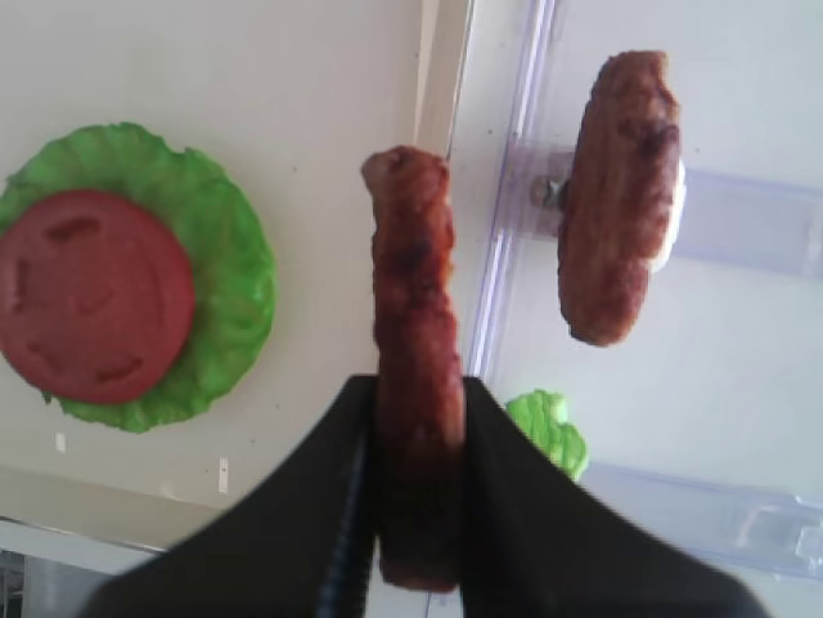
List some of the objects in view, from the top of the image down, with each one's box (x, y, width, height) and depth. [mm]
clear plastic container: [467, 0, 356, 579]; 259 mm
green lettuce leaf: [0, 124, 276, 309]; 242 mm
red tomato slice: [0, 189, 195, 215]; 242 mm
green lettuce leaf: [505, 390, 83, 92]; 231 mm

